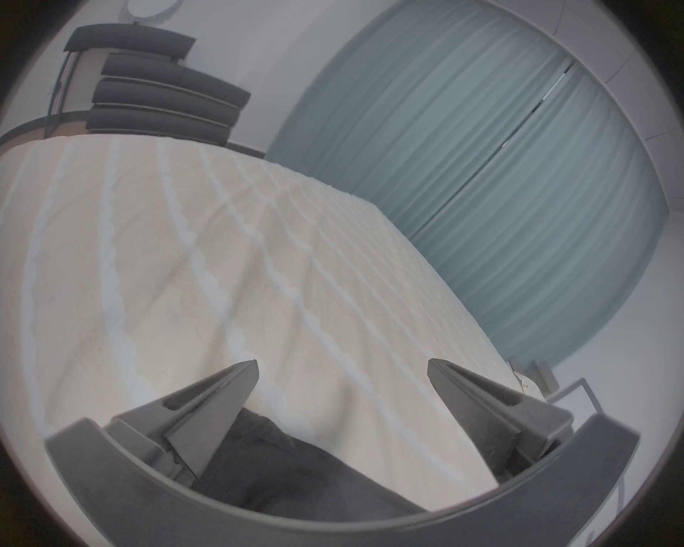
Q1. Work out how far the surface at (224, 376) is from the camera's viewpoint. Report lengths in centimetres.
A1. about 6.5 centimetres

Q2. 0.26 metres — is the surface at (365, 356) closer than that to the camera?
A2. yes

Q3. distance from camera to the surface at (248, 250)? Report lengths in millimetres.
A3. about 181 millimetres

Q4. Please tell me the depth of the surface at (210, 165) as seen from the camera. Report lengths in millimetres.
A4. about 238 millimetres

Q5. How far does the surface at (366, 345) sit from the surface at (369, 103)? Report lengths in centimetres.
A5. about 169.3 centimetres

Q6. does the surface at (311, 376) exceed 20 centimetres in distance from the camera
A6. no

